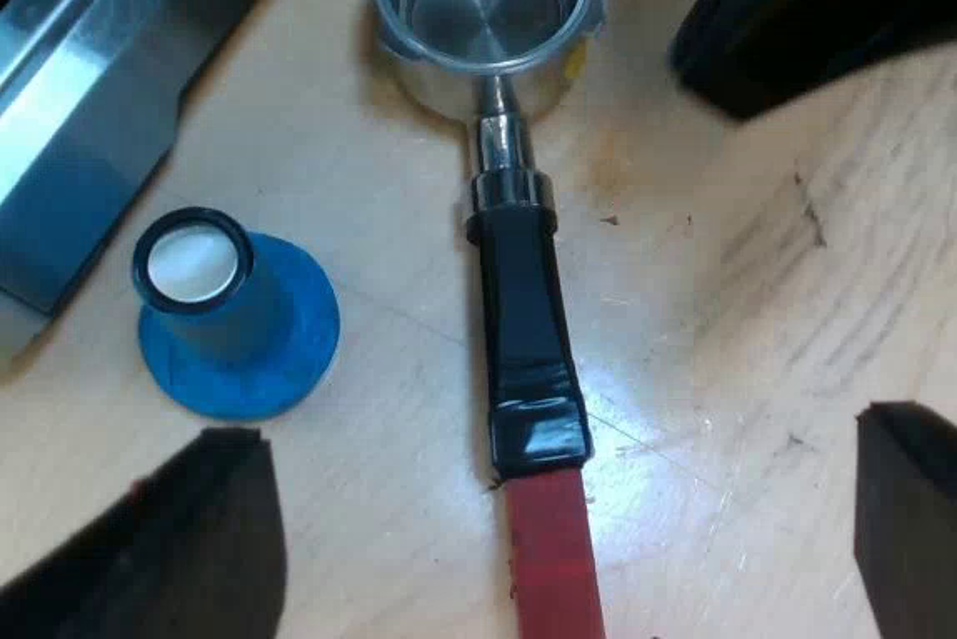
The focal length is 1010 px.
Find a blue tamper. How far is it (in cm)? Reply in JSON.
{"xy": [239, 331], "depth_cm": 22.8}
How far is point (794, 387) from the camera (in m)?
0.29
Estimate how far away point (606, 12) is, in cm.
31.7
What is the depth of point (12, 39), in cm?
23.4
